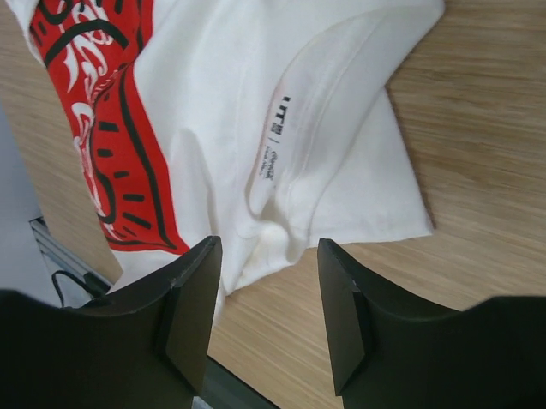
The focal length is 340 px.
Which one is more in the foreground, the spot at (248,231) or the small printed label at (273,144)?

The small printed label at (273,144)

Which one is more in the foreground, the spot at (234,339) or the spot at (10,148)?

The spot at (234,339)

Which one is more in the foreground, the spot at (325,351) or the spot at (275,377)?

The spot at (325,351)

